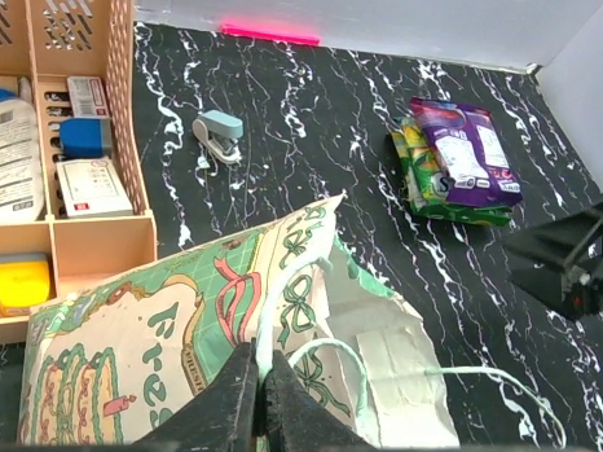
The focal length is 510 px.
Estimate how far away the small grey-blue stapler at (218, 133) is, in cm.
57.4
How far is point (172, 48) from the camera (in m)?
0.68
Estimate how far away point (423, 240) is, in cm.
64.8
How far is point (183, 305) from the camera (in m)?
0.24
